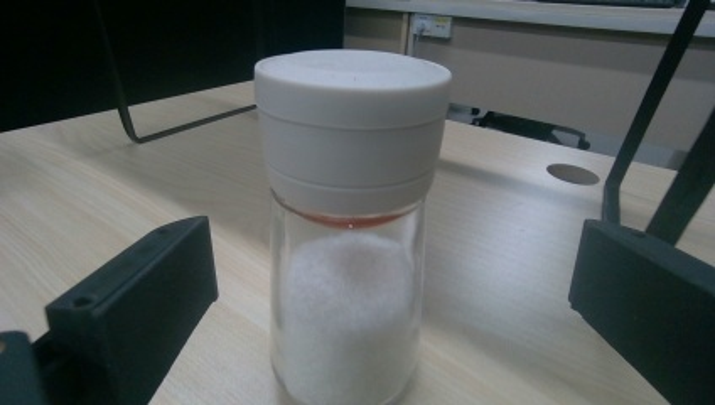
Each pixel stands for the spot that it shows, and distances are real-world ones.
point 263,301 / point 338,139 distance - 5.7 inches
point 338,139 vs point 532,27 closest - Point 338,139
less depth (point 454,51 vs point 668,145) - Point 668,145
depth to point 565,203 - 12.1 inches
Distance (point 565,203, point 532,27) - 51.2 inches
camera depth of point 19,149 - 14.6 inches
